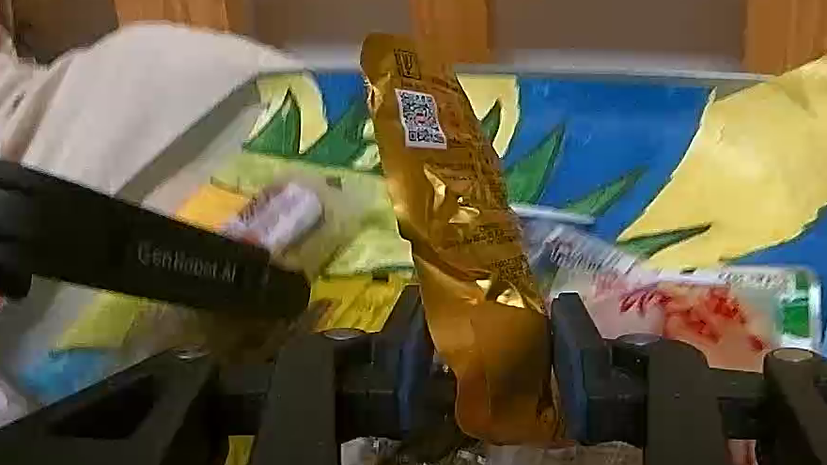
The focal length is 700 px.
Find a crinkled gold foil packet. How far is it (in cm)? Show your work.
Location: (461, 236)
Edges: (402, 37), (525, 444)
Apparent size = sqrt((525 - 402)**2 + (444 - 37)**2) = 425 px
Actual size ~ 9.0 cm
Depth = focal length * actual size / apparent size = 700 * 9.0 / 425 = 14.8 cm
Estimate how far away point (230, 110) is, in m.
0.41
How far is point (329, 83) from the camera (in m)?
0.41
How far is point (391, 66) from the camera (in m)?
0.15
